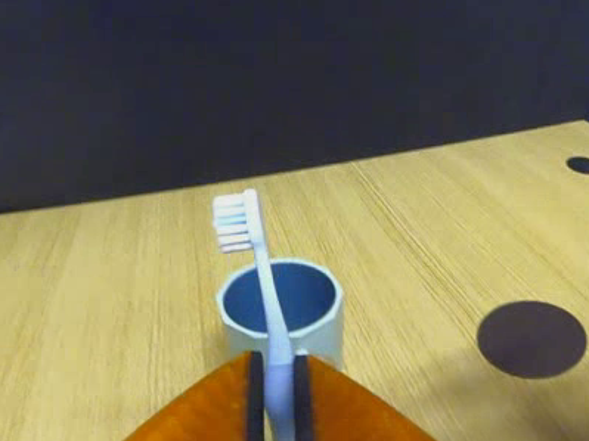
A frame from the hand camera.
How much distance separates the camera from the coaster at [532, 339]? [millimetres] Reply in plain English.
The camera sees the coaster at [532, 339] at a depth of 363 millimetres.
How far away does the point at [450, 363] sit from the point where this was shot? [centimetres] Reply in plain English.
Measured from the camera, the point at [450, 363] is 35.9 centimetres away.
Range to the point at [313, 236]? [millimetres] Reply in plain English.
The distance from the camera to the point at [313, 236] is 527 millimetres.
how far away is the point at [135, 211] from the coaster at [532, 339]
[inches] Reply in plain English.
The actual distance between the coaster at [532, 339] and the point at [135, 211] is close to 19.5 inches.
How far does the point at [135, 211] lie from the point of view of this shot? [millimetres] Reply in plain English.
From where the picture was taken, the point at [135, 211] is about 597 millimetres away.
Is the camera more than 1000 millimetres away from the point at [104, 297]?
No.
